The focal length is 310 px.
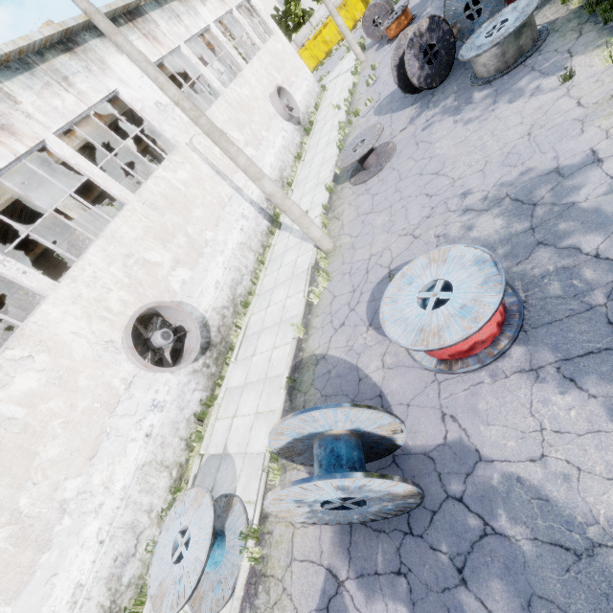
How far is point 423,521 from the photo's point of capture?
4246mm

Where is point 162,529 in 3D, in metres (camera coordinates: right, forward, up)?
(-3.20, 6.81, -4.95)

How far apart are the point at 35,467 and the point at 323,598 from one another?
264 inches

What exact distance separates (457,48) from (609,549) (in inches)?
620

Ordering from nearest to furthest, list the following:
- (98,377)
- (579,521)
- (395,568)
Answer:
(579,521) < (395,568) < (98,377)

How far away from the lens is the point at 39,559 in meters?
6.44

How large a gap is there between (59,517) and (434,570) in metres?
7.84

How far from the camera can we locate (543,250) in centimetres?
517

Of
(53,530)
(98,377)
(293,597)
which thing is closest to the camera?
(293,597)

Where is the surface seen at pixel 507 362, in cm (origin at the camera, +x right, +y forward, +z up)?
(302, 461, -84)

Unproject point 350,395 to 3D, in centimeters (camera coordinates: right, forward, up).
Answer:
(90, 635, -184)

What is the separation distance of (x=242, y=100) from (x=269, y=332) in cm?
1460

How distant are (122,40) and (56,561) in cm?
1137

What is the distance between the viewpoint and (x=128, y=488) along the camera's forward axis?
7918 millimetres

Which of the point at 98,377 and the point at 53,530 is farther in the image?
the point at 98,377

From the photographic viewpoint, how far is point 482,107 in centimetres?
868

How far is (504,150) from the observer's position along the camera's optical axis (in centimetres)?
712

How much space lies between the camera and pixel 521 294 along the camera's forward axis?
198 inches

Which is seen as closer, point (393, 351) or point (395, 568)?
point (395, 568)

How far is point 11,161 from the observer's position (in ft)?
27.3

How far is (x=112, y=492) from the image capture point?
766 cm

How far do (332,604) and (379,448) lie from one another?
7.40 ft
